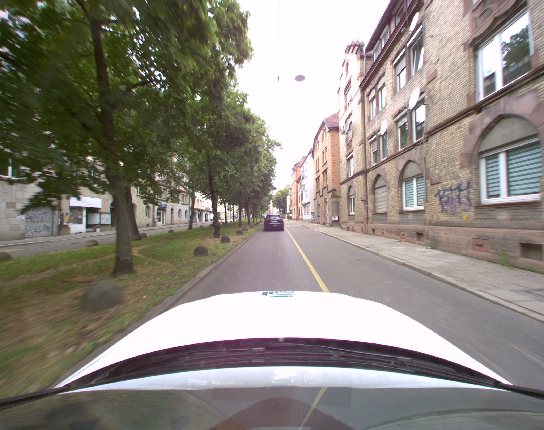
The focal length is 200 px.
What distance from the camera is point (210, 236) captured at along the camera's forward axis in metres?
13.5

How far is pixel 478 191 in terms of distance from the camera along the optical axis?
663 centimetres

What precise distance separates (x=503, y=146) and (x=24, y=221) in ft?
87.7

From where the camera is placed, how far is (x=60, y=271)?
535 cm

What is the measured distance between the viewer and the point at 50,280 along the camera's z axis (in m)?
4.47

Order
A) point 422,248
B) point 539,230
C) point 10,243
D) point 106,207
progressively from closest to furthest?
point 539,230 < point 422,248 < point 10,243 < point 106,207

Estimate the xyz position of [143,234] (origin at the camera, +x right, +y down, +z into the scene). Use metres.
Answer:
(-9.20, 1.41, 14.20)

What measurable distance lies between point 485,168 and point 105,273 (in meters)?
11.4

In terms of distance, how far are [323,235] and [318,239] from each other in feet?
10.4

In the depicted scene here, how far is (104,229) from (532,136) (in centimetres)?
3033

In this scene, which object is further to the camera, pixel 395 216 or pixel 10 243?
pixel 10 243

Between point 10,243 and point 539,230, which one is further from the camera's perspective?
point 10,243

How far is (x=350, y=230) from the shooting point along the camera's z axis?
17.7 meters

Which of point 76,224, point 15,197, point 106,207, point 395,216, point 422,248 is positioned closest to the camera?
point 422,248

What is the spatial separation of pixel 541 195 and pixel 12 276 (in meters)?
13.0

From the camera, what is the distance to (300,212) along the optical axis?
52.4 meters

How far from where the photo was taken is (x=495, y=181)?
7.41 m

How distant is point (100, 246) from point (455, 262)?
46.6 feet

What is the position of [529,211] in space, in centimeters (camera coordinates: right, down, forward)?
(646, -7, 518)

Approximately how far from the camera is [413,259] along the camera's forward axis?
21.6ft

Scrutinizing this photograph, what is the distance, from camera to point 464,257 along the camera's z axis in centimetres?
658

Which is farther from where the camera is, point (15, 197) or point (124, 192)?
point (15, 197)

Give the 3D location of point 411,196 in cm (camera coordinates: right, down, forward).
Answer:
(712, -89, 1072)
